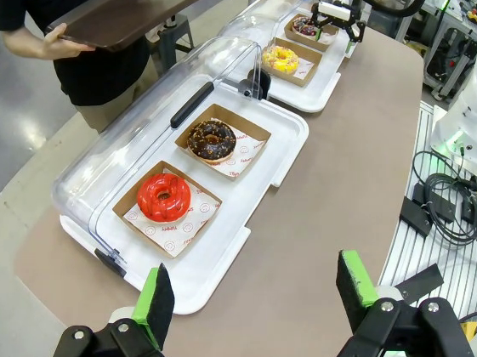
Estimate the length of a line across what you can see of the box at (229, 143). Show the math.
Real size ≈ 14.4 cm
Endpoints: (193, 122), (255, 159)
Size in the image = √((255 - 193)² + (159 - 122)²) = 72 px
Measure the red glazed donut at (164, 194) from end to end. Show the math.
Real size ≈ 9.0 cm
Endpoints: (137, 198), (190, 198)
Size in the image = 190 - 137 = 53 px
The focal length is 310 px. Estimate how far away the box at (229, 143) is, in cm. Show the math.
Distance from the camera = focal length · real size / size in the image = 310 · 14.4 / 72 = 62.0 cm
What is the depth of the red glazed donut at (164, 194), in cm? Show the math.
Distance from the camera = focal length · real size / size in the image = 310 · 9.0 / 53 = 52.6 cm
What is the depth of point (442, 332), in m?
0.070
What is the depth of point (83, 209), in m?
0.350
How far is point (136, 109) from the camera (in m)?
0.426
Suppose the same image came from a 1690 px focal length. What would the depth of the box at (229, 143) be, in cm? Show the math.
Distance from the camera = focal length · real size / size in the image = 1690 · 14.4 / 72 = 338.0 cm
